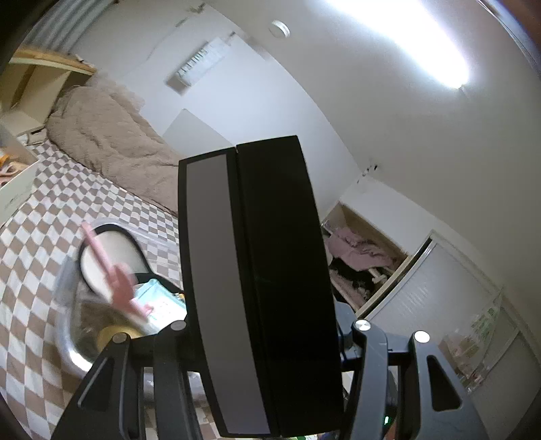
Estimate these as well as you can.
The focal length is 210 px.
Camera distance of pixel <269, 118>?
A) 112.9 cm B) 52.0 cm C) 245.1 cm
A)
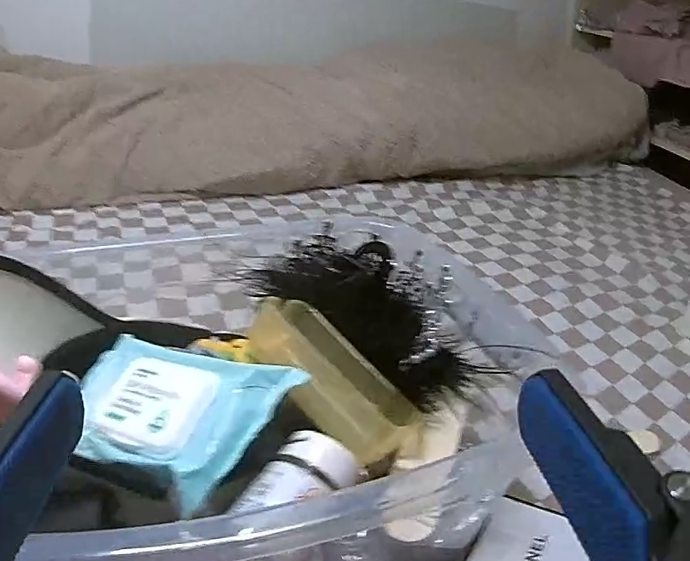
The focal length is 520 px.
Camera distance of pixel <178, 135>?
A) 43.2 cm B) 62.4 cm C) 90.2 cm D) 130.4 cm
C)
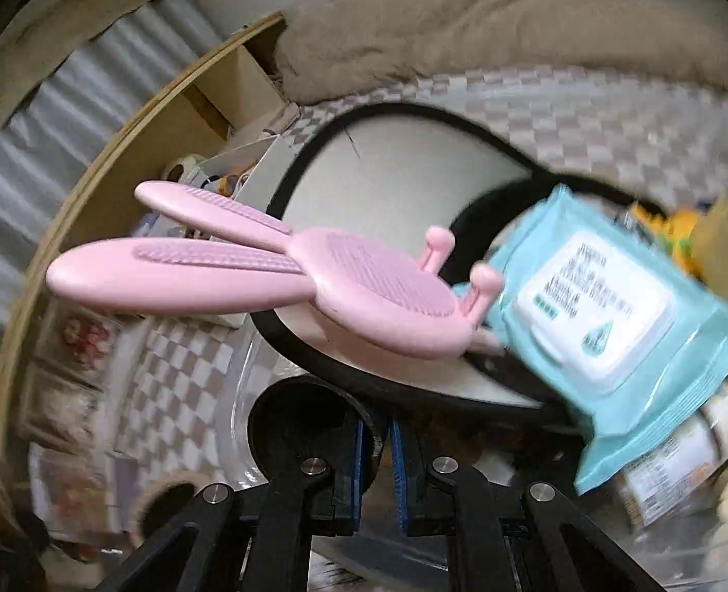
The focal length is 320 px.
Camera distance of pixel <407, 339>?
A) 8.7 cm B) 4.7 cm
A)
